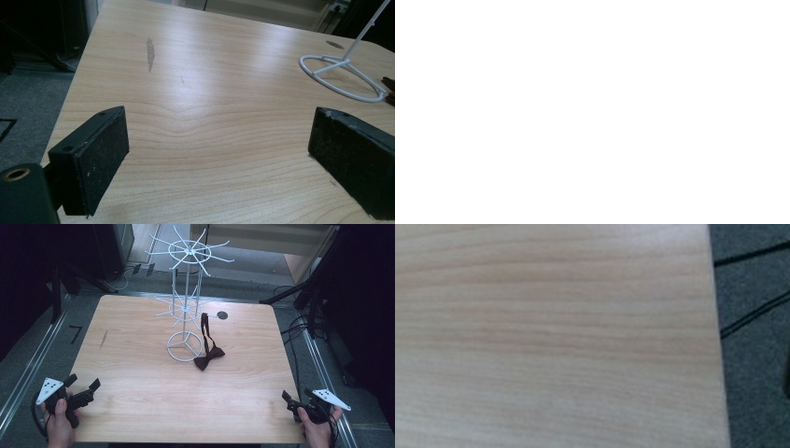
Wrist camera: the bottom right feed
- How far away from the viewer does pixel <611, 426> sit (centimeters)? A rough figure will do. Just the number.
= 14
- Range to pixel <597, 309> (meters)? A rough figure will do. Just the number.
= 0.16
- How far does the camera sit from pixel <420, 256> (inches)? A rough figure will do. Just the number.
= 7
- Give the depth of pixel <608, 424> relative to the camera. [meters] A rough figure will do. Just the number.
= 0.14
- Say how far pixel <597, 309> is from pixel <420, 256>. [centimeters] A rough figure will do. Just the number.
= 8
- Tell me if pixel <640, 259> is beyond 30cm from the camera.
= No.
